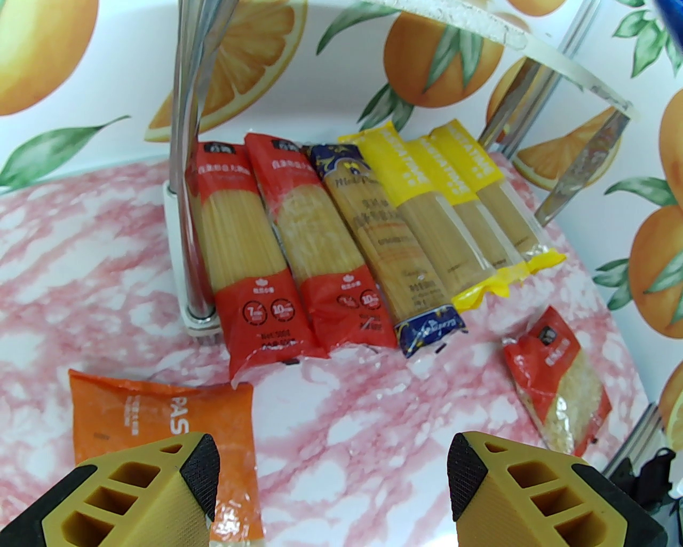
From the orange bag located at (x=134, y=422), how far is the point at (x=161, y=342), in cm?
11.0 cm
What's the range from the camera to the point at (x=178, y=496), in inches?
Depth: 2.5 in.
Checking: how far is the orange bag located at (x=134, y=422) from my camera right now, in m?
Approximately 0.251 m.
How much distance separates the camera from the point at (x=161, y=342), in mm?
Estimated at 346 mm.
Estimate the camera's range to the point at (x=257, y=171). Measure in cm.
Approximately 37.9 cm.
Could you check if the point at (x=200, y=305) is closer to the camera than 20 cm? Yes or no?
no
